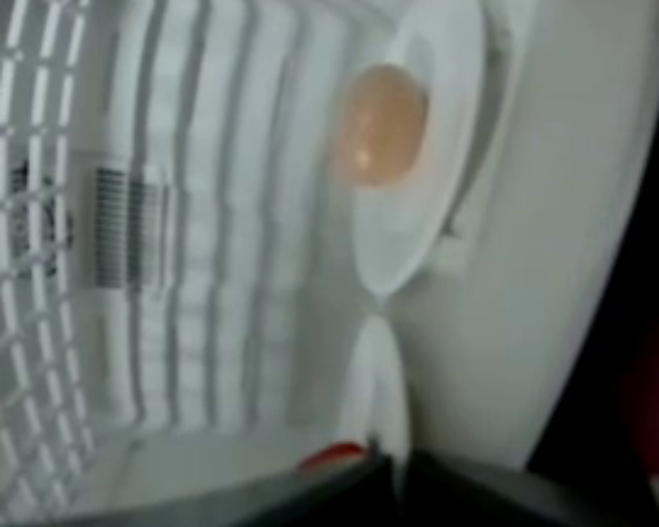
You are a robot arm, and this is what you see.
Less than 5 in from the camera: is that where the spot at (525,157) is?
yes
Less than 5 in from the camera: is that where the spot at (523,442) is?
yes
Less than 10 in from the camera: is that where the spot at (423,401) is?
yes
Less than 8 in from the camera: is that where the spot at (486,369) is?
yes
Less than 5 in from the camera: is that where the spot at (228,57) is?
no
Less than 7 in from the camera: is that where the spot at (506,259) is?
yes
